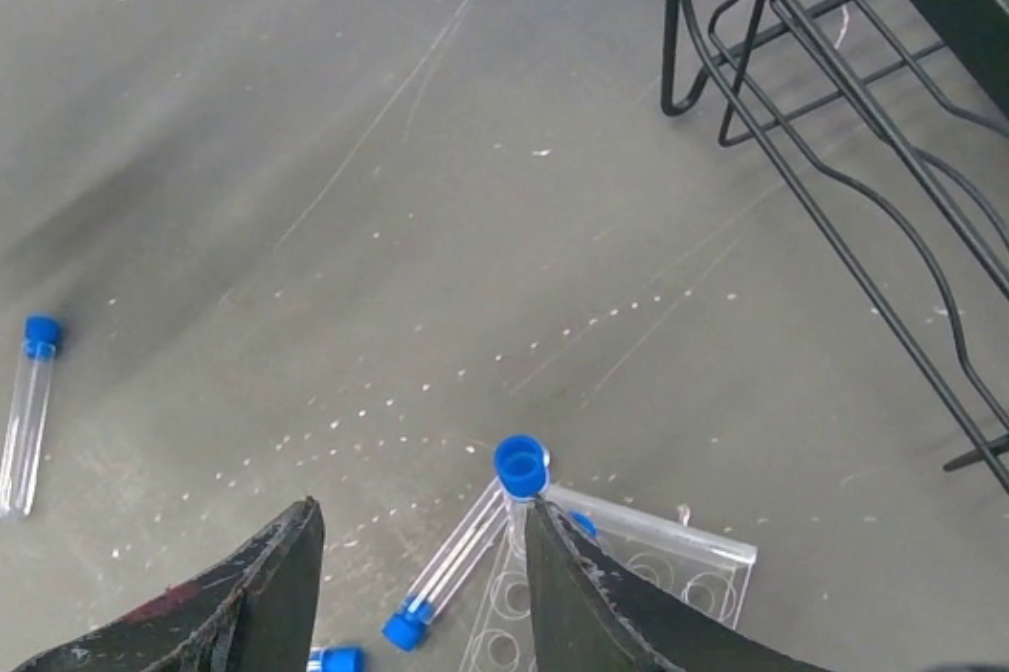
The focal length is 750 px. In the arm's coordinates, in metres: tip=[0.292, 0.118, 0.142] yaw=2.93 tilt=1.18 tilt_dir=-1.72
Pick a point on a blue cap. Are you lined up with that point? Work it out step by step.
Blue cap: pixel (521, 468)
Spot straight below the gripper: (481, 583)
Error right in the image ≈ 0.018 m
Error up in the image ≈ 0.020 m
Image right, in the arm's axes = (cos(yaw), sin(yaw)) = (cos(2.93), sin(2.93)) = (-0.978, 0.210)
Image up, in the arm's axes = (-sin(yaw), cos(yaw)) = (-0.210, -0.978)
Move = error right × image right + error up × image up = 0.018 × (-0.978, 0.210) + 0.020 × (-0.210, -0.978) = (-0.022, -0.016) m
New position = tip + move = (0.292, 0.118) + (-0.022, -0.016) = (0.270, 0.102) m
Length of the move = √((-0.022)² + (-0.016)²) = 0.027 m
Lined up (within 0.02 m)? 0.027 ≥ 0.02, so no
